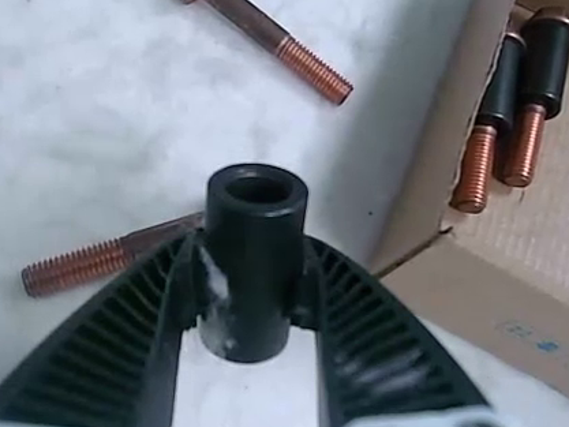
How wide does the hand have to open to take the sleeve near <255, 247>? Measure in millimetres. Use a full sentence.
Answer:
For the sleeve near <255, 247>, the width is 21 mm.
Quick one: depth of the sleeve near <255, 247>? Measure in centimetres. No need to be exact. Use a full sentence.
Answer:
From the lens, the sleeve near <255, 247> is about 12 cm away.
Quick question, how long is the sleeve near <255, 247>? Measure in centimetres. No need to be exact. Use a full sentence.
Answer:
The longest visible dimension of the sleeve near <255, 247> is 4 cm.
